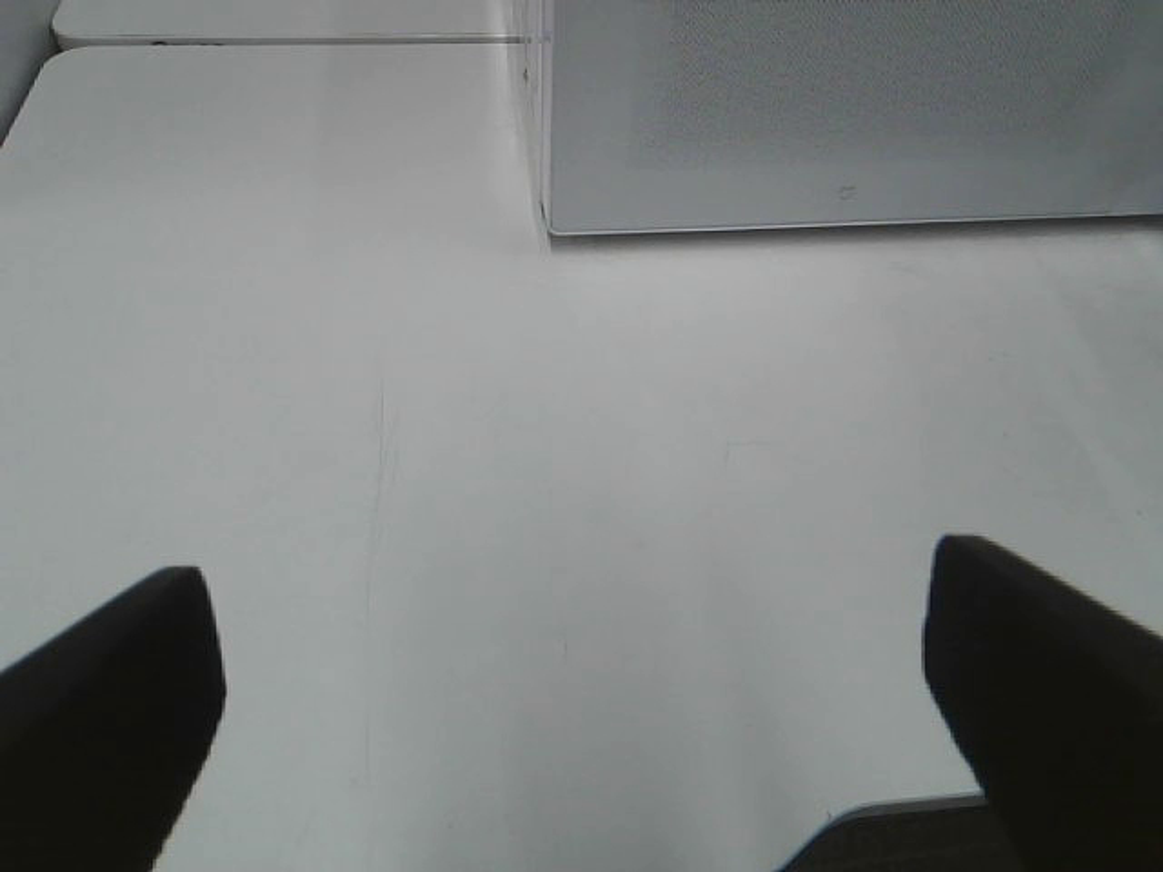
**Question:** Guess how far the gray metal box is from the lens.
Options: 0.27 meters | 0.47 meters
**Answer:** 0.47 meters

